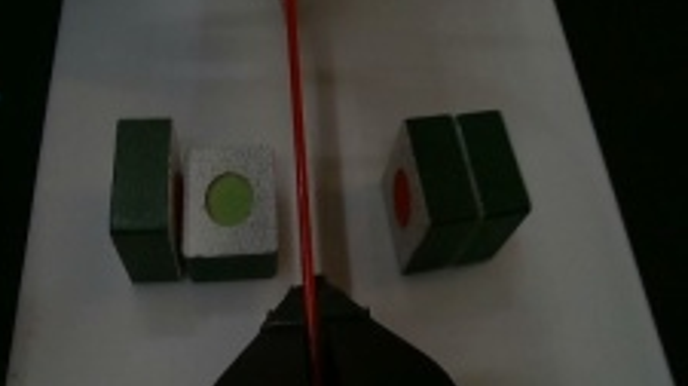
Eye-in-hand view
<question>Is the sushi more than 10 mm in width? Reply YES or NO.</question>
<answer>YES</answer>
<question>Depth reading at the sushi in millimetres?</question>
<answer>around 163 mm</answer>
